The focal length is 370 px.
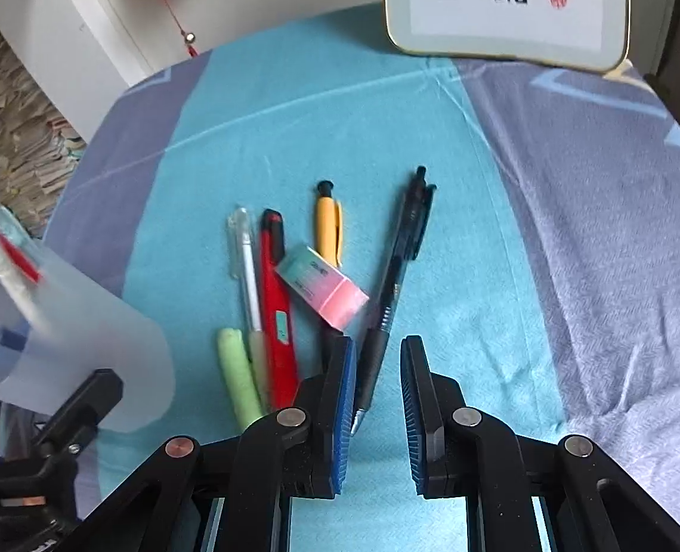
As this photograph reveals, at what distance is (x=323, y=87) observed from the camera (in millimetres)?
262

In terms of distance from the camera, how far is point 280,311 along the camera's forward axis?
0.577 ft

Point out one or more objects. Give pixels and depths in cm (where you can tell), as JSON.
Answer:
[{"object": "green pen", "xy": [238, 381], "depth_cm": 16.3}, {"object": "yellow pen", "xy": [329, 226], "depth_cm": 19.1}, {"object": "pink-and-teal eraser", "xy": [321, 285], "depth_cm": 16.0}, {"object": "clear pen", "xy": [247, 267]}, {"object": "cup", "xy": [82, 339], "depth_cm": 12.8}, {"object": "red pen", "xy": [277, 297], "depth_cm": 17.9}]

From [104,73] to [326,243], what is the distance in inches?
27.01

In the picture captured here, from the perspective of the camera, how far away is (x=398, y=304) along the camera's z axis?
0.169 m

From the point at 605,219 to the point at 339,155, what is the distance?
0.532 feet

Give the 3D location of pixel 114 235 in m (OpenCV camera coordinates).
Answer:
(-0.184, -0.029, 0.258)

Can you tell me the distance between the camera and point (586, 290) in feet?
0.466

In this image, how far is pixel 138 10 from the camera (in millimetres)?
469

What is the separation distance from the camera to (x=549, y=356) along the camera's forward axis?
136 millimetres

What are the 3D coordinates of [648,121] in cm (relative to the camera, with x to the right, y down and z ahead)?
(20.6, -10.2, 16.6)

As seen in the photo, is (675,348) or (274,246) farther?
(274,246)

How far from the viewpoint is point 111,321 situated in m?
0.154

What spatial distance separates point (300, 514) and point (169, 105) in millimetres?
381

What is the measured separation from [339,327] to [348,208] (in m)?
0.075

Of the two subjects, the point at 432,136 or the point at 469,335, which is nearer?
the point at 469,335

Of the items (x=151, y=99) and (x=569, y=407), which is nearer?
(x=569, y=407)

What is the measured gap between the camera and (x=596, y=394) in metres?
0.121
